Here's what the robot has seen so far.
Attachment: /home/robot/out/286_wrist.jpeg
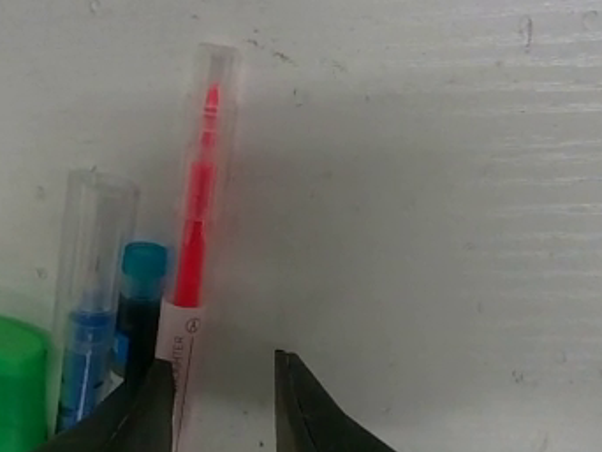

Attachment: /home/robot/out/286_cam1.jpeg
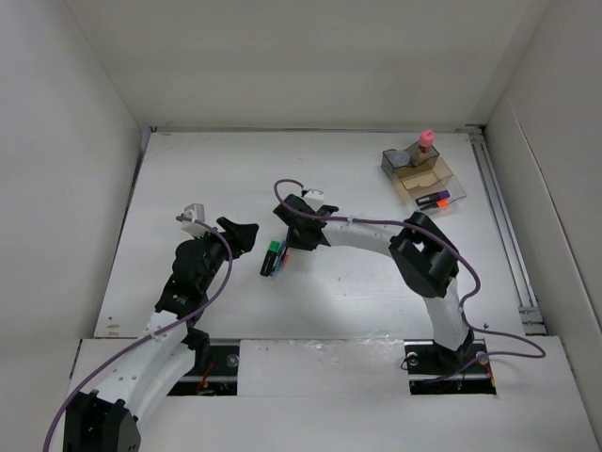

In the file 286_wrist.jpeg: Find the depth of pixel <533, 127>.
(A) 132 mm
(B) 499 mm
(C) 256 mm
A
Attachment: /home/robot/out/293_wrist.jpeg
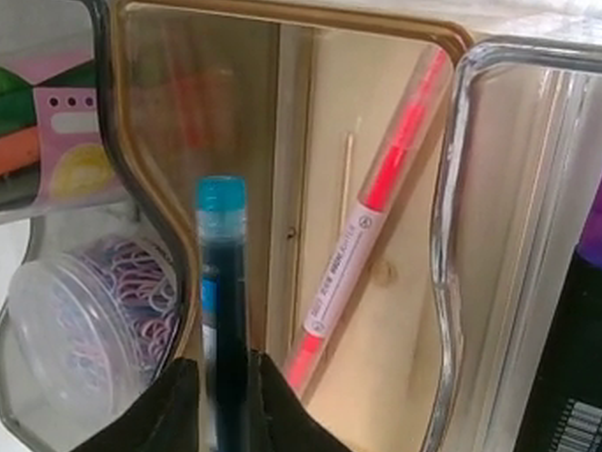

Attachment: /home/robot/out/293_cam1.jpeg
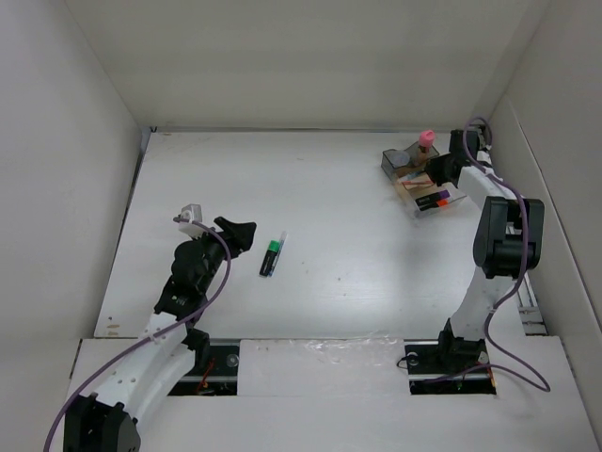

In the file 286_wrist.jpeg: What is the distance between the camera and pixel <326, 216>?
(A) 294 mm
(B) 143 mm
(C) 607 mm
B
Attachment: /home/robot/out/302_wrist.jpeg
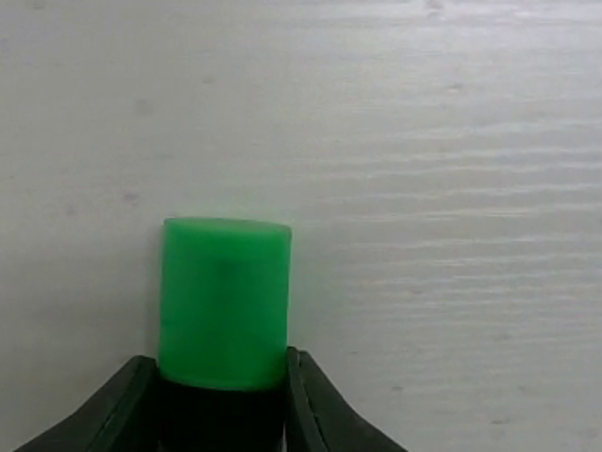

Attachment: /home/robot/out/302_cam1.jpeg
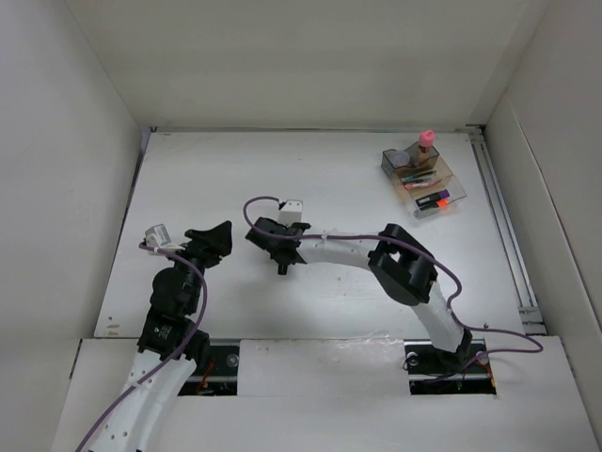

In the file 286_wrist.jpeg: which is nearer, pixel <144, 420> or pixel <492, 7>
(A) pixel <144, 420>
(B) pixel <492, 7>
A
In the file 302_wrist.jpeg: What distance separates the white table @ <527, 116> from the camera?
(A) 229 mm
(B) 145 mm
B
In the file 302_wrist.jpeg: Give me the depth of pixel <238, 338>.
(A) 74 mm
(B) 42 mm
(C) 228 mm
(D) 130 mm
D
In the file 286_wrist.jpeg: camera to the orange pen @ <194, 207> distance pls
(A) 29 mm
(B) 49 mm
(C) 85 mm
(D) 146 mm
D
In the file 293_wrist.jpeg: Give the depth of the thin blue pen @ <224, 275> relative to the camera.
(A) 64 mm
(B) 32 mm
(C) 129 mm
C
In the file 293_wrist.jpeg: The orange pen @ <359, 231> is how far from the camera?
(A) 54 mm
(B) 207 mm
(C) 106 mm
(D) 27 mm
B
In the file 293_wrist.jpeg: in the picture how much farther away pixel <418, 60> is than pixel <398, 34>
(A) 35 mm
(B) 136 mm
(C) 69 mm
C
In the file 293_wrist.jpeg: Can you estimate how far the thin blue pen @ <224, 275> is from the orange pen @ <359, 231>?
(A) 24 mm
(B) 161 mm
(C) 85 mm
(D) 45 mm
C
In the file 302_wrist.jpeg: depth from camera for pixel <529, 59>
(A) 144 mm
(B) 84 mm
A
